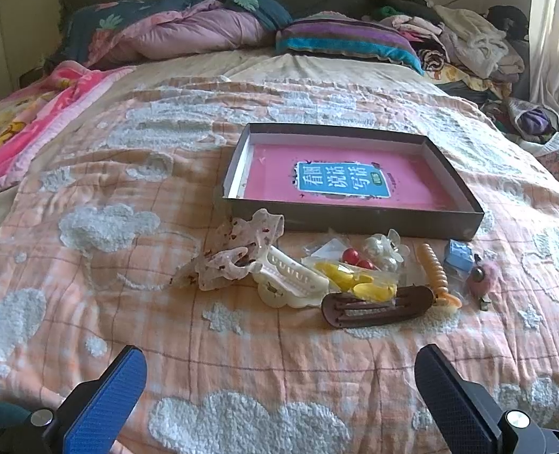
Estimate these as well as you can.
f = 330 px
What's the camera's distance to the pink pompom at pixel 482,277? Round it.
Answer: Somewhere near 29cm.
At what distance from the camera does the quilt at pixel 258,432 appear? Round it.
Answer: The camera is 21cm from the quilt at pixel 258,432.
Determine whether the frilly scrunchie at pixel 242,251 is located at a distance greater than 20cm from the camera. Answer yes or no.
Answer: yes
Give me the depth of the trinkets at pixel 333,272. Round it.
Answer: Maybe 27cm.
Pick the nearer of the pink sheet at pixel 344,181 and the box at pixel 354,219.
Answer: Looks like the box.
